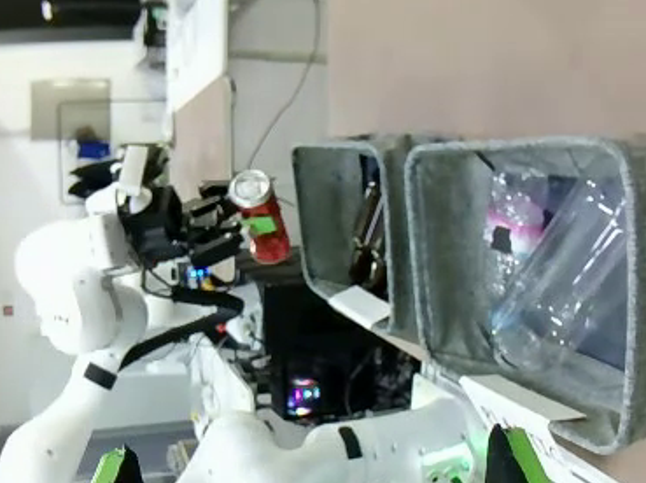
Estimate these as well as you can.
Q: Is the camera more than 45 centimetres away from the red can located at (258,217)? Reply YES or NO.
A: YES
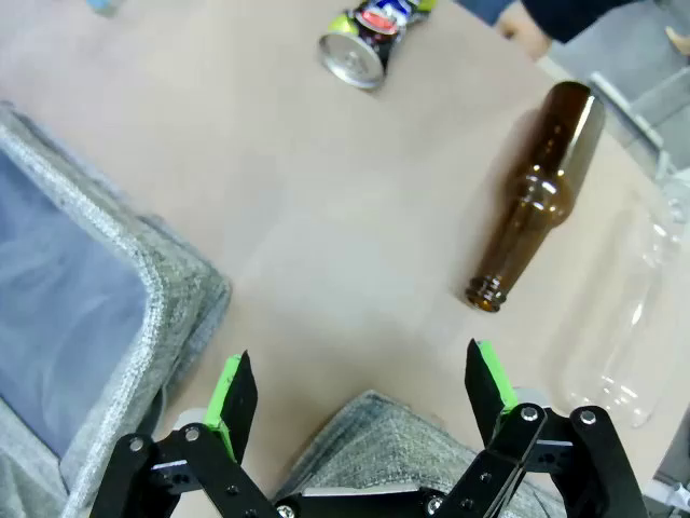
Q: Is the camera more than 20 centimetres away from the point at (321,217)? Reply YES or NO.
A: YES
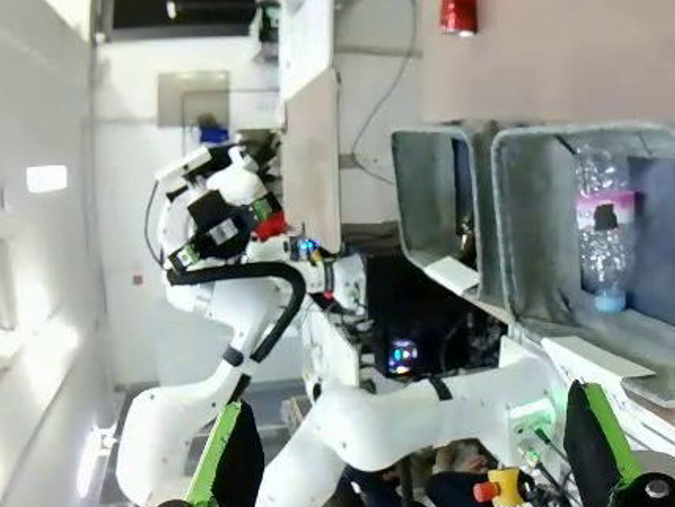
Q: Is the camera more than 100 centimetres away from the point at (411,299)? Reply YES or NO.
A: YES
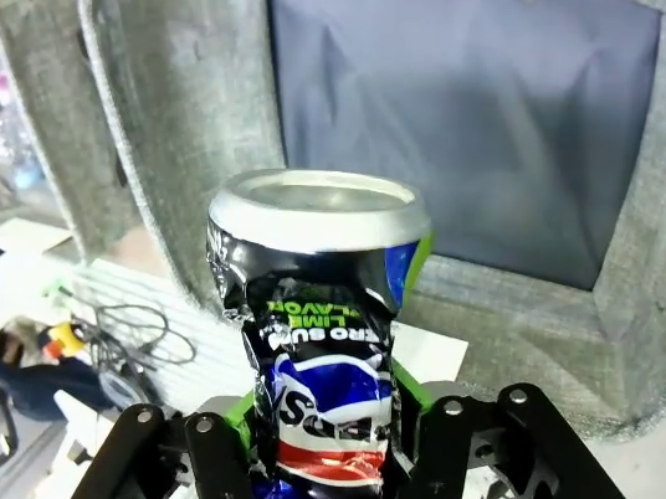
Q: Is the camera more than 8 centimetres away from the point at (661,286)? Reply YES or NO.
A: YES
